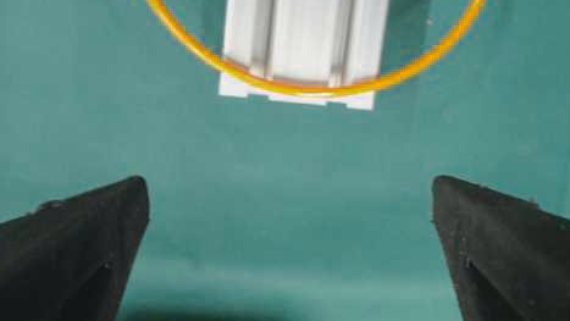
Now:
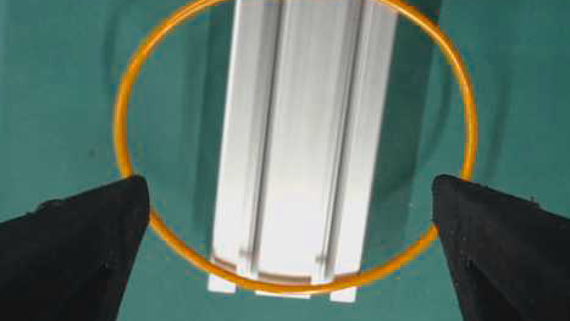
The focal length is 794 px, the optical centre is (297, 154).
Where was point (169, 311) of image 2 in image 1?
[176, 137]
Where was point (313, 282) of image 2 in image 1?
[330, 85]
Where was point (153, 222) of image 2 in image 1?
[162, 15]
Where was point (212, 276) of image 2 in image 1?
[225, 76]
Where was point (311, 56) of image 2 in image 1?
out of view
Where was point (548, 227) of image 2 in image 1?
on the gripper
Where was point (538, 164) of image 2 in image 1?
out of view
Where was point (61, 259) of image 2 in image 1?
on the gripper
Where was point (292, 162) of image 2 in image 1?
out of view
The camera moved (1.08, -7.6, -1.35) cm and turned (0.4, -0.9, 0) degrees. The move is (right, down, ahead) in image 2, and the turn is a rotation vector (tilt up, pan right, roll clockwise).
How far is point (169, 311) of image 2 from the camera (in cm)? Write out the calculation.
Match in image 1: (176, 137)
Lens distortion: small
Without the rotation = (176, 137) rotated by (-0.4, 0.9, 0) degrees = (189, 143)
Shift in y = 143 - 311 = -168 px
Pixels from centre = 143 - 154 = -11 px
Depth = (focal length * move down - pixels from centre * move ahead) / shift = (794 * (-7.6) - (-11) * (-1.35)) / (-168) = (-6034.4 - 14.85) / (-168) = -6049.25 / (-168) = 36.0 cm
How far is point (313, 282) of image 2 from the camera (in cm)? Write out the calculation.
Match in image 1: (330, 85)
Lens distortion: small
Without the rotation = (330, 85) rotated by (-0.4, 0.9, 0) degrees = (342, 91)
Shift in y = 91 - 282 = -191 px
Pixels from centre = 91 - 154 = -63 px
Depth = (focal length * move down - pixels from centre * move ahead) / shift = (794 * (-7.6) - (-63) * (-1.35)) / (-191) = (-6034.4 - 85.05) / (-191) = -6119.45 / (-191) = 32.0 cm
